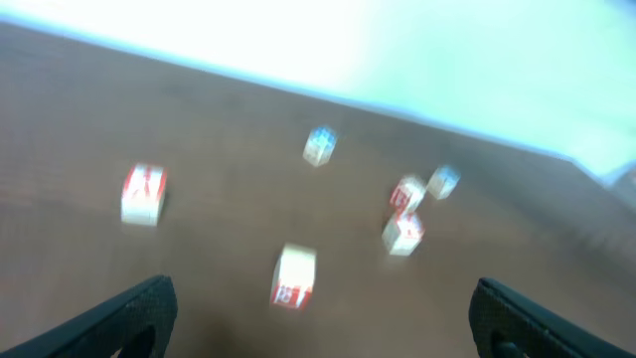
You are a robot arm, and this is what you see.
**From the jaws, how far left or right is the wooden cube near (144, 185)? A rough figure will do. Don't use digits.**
Fifteen centimetres to the left.

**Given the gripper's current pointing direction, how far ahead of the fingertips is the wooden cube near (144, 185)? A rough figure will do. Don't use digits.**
Eighteen centimetres.

